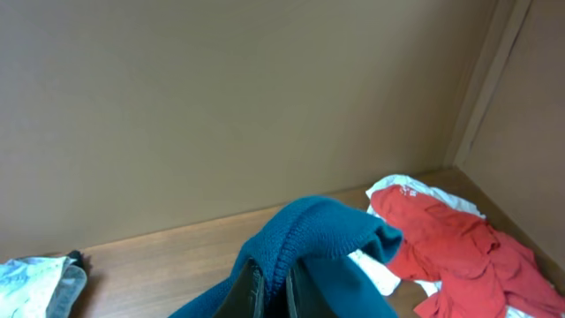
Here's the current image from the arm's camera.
which nearer the surface at (238, 93) or the surface at (57, 266)	The surface at (238, 93)
proximity winner the surface at (540, 301) vs the surface at (401, 109)	The surface at (540, 301)
the surface at (110, 282) camera depth	78 centimetres
the surface at (525, 293) z distance from camera	53 centimetres
camera-to-surface at (357, 70) distance	63 centimetres
the surface at (238, 93) to the surface at (525, 293) straight line	69 centimetres
dist the surface at (57, 266) to the surface at (540, 301)	107 centimetres
